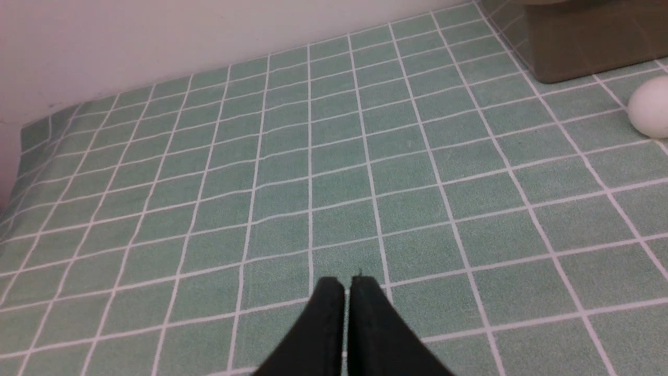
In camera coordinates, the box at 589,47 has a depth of 0.362 m.
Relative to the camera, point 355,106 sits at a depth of 0.444 m.
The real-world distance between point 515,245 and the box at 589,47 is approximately 0.182 m.
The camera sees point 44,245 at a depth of 0.404 m.
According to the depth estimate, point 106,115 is 0.556 m from the camera.
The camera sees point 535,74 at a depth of 0.395 m.
